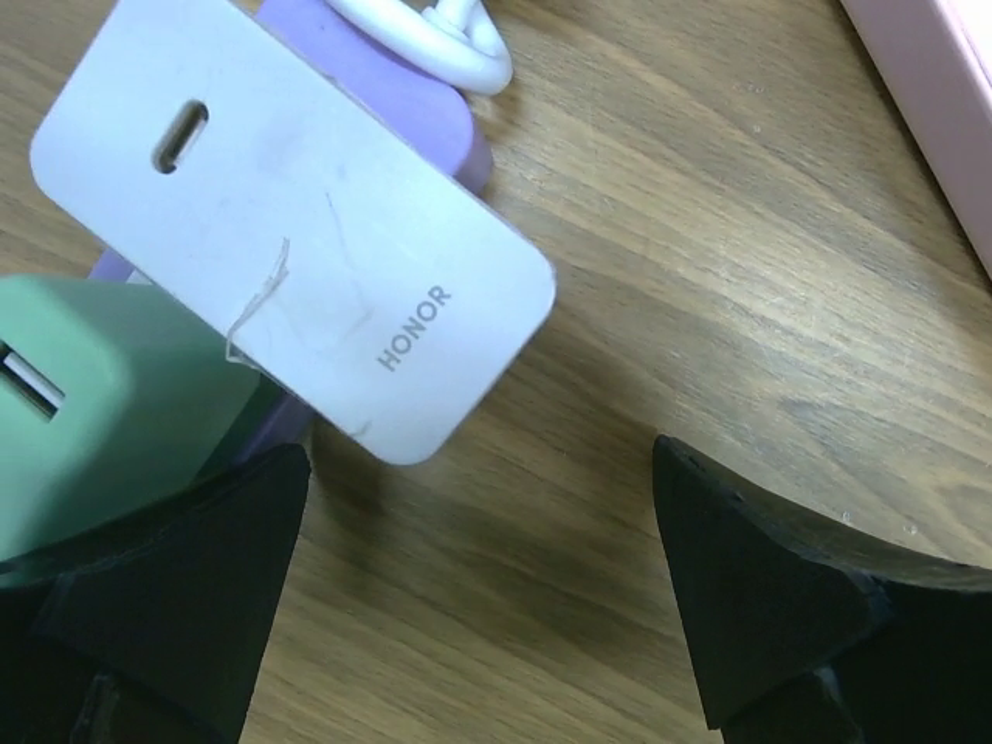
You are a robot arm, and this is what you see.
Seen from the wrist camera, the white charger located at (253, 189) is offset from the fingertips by 2.2 centimetres left.
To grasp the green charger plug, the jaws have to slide left.
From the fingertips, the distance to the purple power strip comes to 7.8 centimetres.
